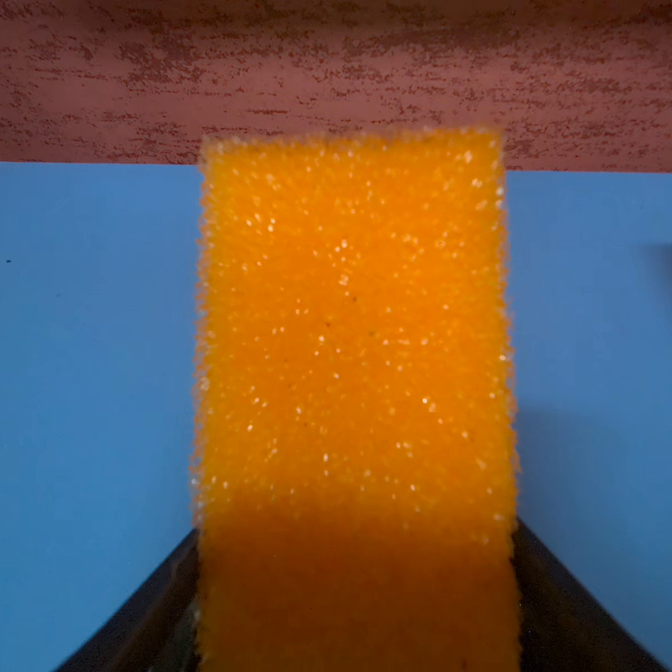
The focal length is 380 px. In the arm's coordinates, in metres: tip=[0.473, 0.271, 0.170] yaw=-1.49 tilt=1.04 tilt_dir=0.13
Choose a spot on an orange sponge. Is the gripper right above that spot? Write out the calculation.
Orange sponge: pixel (355, 325)
Spot straight below the gripper: (352, 547)
Offset right in the picture ≈ 0.006 m
Offset up in the picture ≈ 0.032 m
Picture right, in the arm's axes = (cos(yaw), sin(yaw)) = (cos(-1.49), sin(-1.49)) = (0.081, -0.997)
Picture up, in the arm's axes = (-sin(yaw), cos(yaw)) = (0.997, 0.081)
Move = offset right * picture right + offset up * picture up = 0.006 * (0.081, -0.997) + 0.032 * (0.997, 0.081) = (0.032, -0.003) m
Target = tip + move = (0.473, 0.271) + (0.032, -0.003) = (0.505, 0.268) m
Distance to move = sqrt(0.032^2 + (-0.003)^2) = 0.032 m
Lined up (within 0.02 m)? 0.032 >= 0.02, so no
